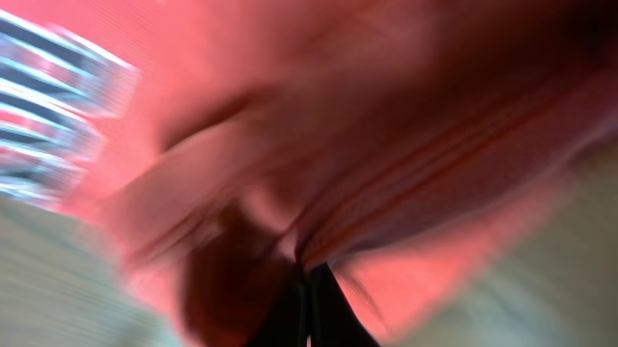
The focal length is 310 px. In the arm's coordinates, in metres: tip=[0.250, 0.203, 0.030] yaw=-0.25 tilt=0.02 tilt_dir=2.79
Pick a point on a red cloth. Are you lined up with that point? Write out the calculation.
Red cloth: pixel (393, 112)
Spot straight below the gripper: (308, 215)
Offset right in the image ≈ 0.031 m
Offset up in the image ≈ 0.044 m
Image right, in the arm's axes = (cos(yaw), sin(yaw)) = (cos(-0.25), sin(-0.25)) = (0.969, -0.247)
Image up, in the arm's axes = (-sin(yaw), cos(yaw)) = (0.247, 0.969)
Move = offset right * image right + offset up * image up = 0.031 * (0.969, -0.247) + 0.044 * (0.247, 0.969) = (0.041, 0.035) m
New position = tip + move = (0.250, 0.203) + (0.041, 0.035) = (0.291, 0.238) m
Length of the move = sqrt(0.041^2 + 0.035^2) = 0.054 m
Lined up (within 0.02 m)? 0.054 >= 0.02, so no
